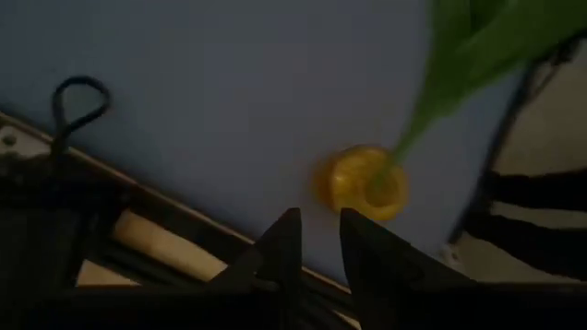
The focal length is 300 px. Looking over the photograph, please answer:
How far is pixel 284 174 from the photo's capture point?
31.8 cm

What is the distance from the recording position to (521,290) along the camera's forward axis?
0.114ft

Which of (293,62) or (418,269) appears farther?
(293,62)

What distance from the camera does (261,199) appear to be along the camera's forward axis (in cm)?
31.3

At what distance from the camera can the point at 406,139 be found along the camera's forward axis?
34.9 cm

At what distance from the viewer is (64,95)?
0.271m

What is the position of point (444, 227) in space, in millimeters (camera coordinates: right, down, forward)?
(184, 76, 361)

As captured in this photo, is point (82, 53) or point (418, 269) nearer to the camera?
point (418, 269)

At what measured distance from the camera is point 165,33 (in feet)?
0.954

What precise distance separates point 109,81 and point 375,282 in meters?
0.304

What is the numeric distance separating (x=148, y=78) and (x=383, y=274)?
29.5 cm

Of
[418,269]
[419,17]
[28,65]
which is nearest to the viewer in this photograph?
[418,269]

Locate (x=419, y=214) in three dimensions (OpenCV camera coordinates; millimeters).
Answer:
(150, 59, 354)

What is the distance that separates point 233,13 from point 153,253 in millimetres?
250

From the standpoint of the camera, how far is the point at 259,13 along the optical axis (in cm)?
31.0

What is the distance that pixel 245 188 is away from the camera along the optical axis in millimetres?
309

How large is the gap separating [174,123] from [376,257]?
0.270m

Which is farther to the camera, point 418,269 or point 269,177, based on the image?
point 269,177

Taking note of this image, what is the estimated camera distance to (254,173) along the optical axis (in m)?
0.311

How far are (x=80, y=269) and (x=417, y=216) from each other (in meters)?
0.349

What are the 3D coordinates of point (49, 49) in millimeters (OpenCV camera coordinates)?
(-221, -105, 269)

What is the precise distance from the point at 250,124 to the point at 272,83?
5.0 centimetres

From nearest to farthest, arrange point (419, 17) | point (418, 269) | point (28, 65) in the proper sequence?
point (418, 269)
point (28, 65)
point (419, 17)
